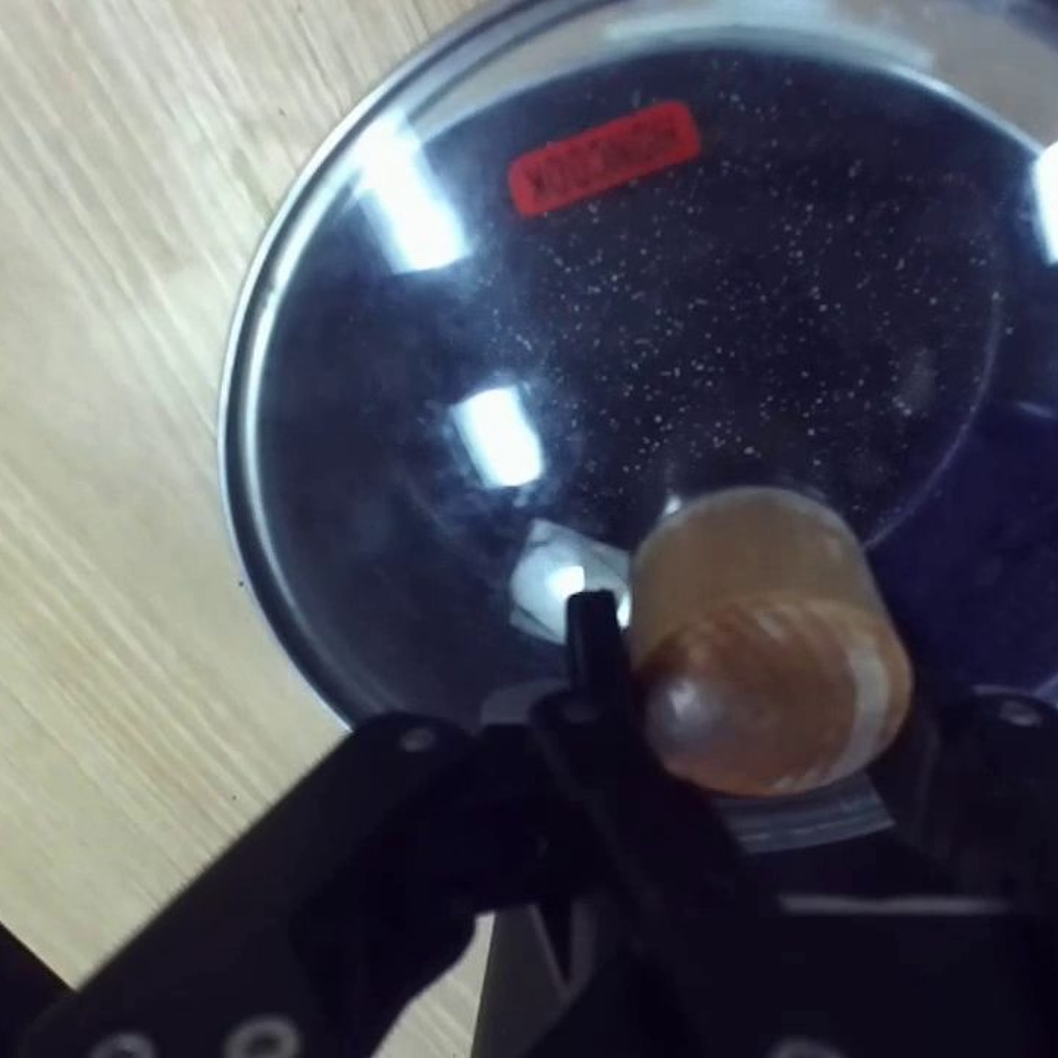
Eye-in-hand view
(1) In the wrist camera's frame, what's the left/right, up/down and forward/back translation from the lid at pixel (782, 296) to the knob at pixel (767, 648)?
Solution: left by 0.9 centimetres / down by 5.4 centimetres / back by 3.5 centimetres
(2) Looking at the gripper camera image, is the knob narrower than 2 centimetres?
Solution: no
